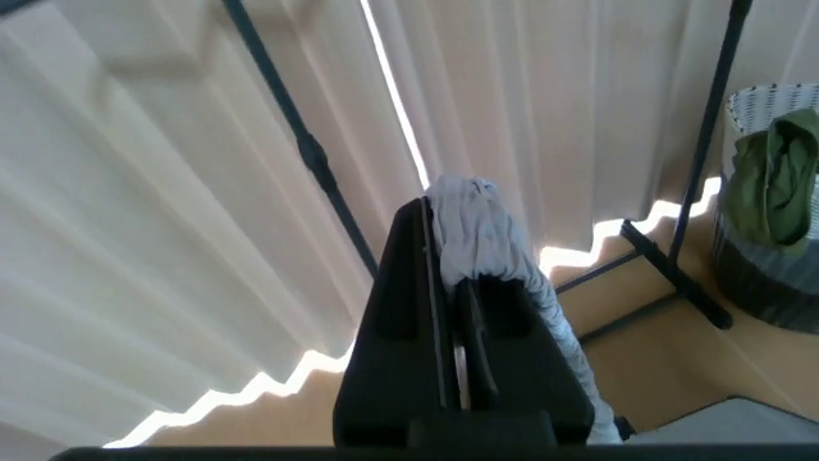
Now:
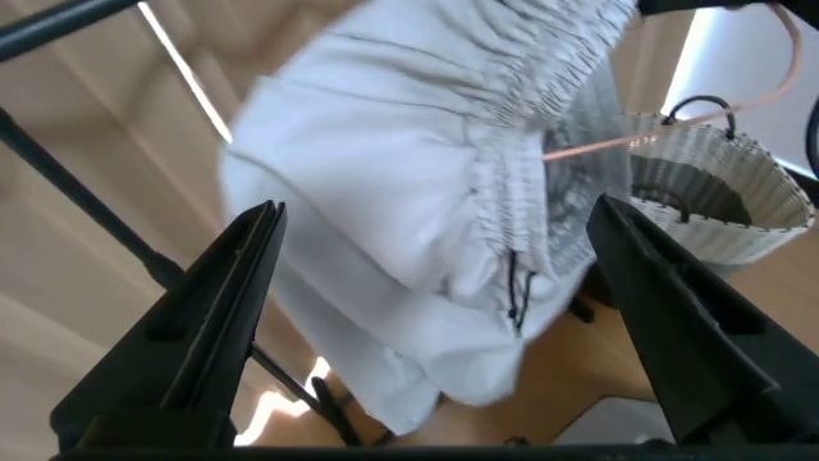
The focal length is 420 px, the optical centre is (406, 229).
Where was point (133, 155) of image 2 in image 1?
[299, 57]
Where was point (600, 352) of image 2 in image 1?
[731, 362]
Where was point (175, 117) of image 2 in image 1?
[342, 19]
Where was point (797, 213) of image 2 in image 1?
out of view
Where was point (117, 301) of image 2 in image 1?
[262, 193]
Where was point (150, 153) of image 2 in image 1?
[312, 57]
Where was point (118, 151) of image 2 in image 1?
[288, 50]
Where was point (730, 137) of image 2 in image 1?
out of view
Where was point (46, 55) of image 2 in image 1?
out of view
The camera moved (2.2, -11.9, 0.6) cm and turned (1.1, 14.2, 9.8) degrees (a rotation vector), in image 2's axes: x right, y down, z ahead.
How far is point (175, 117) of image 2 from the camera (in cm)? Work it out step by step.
In image 1: (342, 19)
Lens distortion: small
Without the rotation = (342, 19) rotated by (-1.1, -14.2, -9.8) degrees = (192, 36)
Shift in y = 36 − 117 = -81 px
Pixels from centre = 36 − 229 = -193 px
Depth = (focal length × move down − pixels from centre × move ahead) / shift = (420 × (-11.9) − (-193) × 0.6) / (-81) = (-4998 − (-115.8)) / (-81) = -4882.2 / (-81) = 60.3 cm
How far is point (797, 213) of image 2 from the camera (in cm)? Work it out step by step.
In image 1: out of view, so can't triangulate
Depth ≈ 89.4 cm
